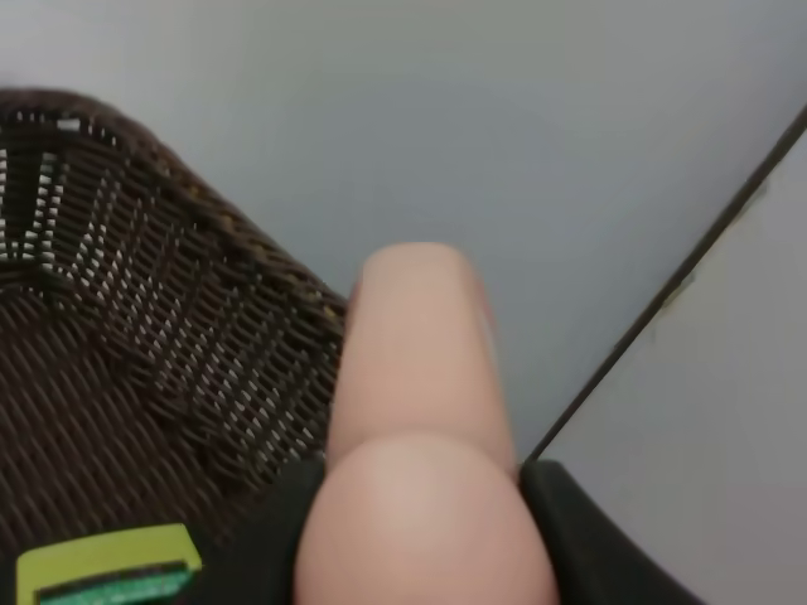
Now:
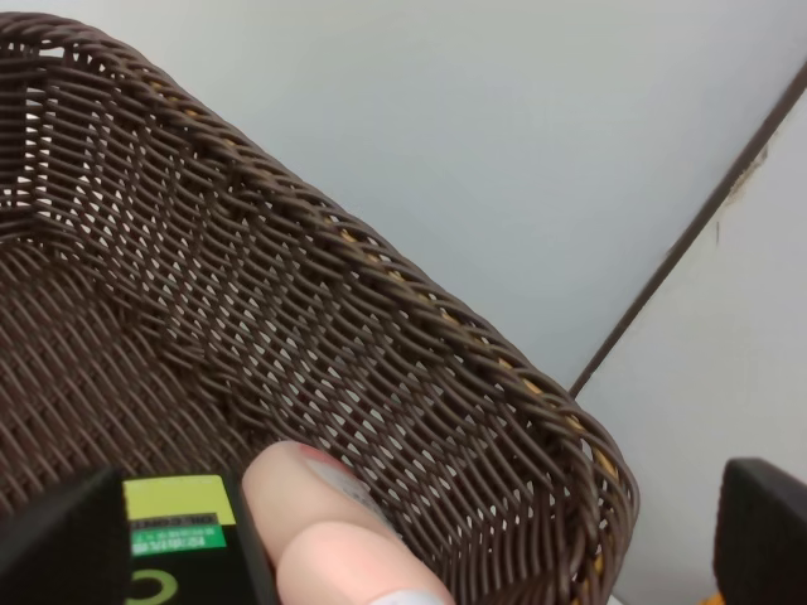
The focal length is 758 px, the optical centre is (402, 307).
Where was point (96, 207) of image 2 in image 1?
[97, 263]
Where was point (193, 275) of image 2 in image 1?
[183, 333]
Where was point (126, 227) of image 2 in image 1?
[124, 284]
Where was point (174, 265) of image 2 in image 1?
[166, 322]
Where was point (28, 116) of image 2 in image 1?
[41, 178]
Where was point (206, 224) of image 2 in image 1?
[199, 289]
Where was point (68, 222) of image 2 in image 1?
[69, 275]
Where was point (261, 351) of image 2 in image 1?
[241, 408]
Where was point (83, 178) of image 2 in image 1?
[87, 236]
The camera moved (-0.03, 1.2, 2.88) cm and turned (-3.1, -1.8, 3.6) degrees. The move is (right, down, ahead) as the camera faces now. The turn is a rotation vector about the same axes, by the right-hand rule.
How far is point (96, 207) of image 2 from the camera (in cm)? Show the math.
In image 1: (97, 263)
Lens distortion: small
Without the rotation = (97, 263) rotated by (3.1, 1.8, -3.6) degrees = (120, 241)
Shift in y = 241 − 207 = 34 px
Pixels from centre = 241 − 307 = -66 px
Depth = (focal length × move down − pixels from centre × move ahead) / shift = (758 × 1.2 − (-66) × 2.88) / 34 = (909.6 − (-190.08)) / 34 = 1099.68 / 34 = 32.3 cm
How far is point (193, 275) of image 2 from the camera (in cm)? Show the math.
In image 1: (183, 333)
Lens distortion: small
Without the rotation = (183, 333) rotated by (3.1, 1.8, -3.6) degrees = (210, 305)
Shift in y = 305 − 275 = 30 px
Pixels from centre = 305 − 307 = -2 px
Depth = (focal length × move down − pixels from centre × move ahead) / shift = (758 × 1.2 − (-2) × 2.88) / 30 = (909.6 − (-5.76)) / 30 = 915.36 / 30 = 30.5 cm
